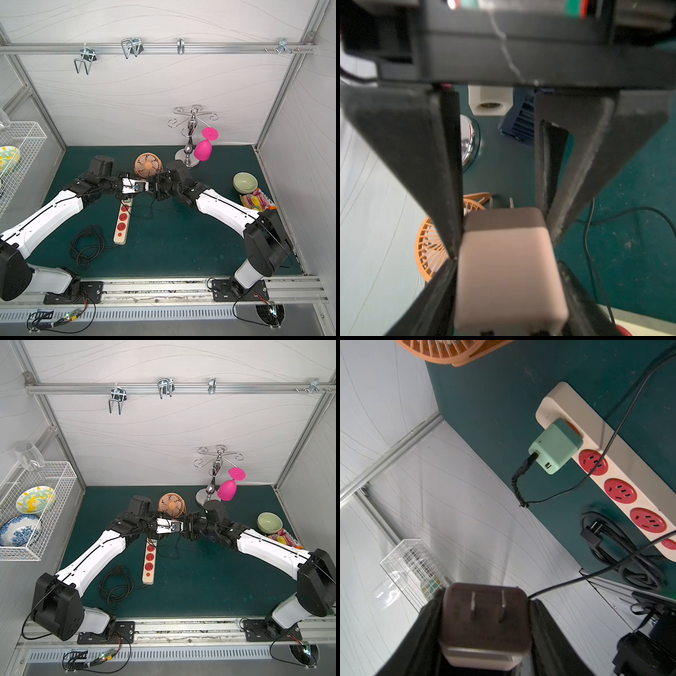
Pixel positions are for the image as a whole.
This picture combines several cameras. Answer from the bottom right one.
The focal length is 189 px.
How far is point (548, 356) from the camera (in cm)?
21.9
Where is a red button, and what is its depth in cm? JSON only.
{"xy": [670, 544], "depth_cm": 21.8}
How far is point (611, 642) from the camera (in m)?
0.606
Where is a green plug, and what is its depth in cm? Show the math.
Location: (554, 446)
Opposite edges: (542, 432), (569, 458)
Size in pixels = sqrt((569 - 542)^2 + (458 - 432)^2) = 37 px
Real size ≈ 4.1 cm
Distance = focal length * real size / size in pixels = 189 * 4.1 / 37 = 20.9 cm
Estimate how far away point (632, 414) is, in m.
0.189
